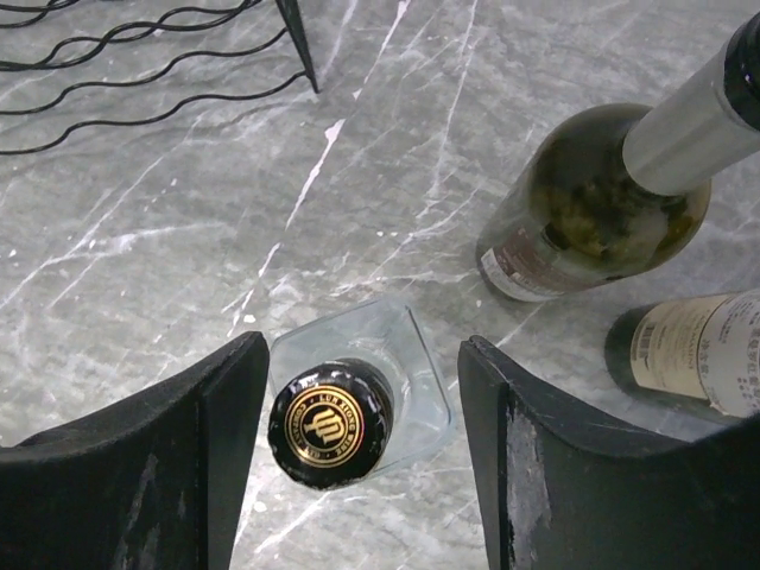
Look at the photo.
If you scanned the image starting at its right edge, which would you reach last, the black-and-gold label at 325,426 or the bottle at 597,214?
The black-and-gold label.
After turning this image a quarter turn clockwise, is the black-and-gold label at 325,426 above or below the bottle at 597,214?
Above.
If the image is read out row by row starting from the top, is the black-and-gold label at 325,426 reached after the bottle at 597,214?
Yes.
